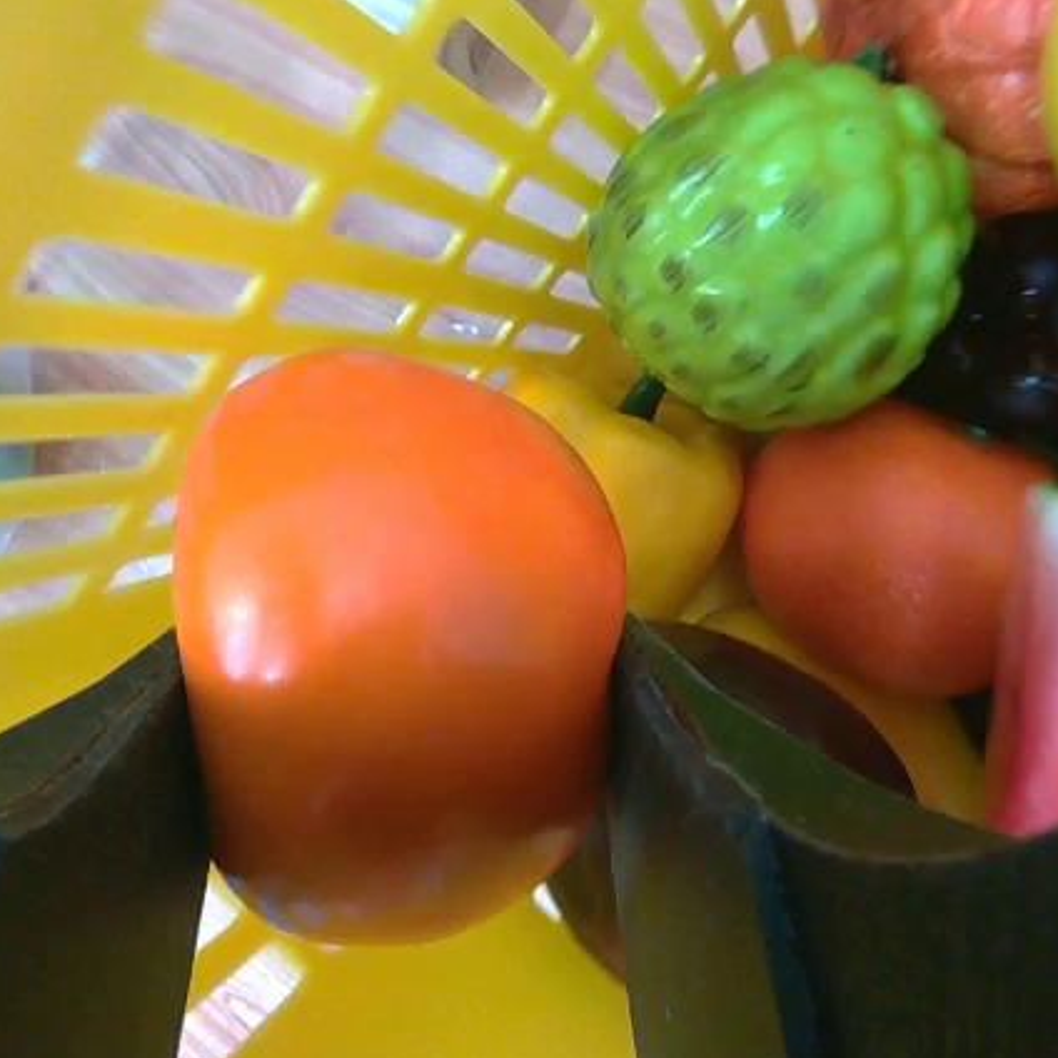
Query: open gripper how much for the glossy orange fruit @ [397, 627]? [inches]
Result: My estimate is 2 in.
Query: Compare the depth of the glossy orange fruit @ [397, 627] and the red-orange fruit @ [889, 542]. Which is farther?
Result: The red-orange fruit is the more distant one.
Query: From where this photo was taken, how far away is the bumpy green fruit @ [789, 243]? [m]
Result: I'd say 0.18 m.
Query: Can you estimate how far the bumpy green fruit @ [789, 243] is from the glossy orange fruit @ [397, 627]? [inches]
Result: Looks like 5 in.
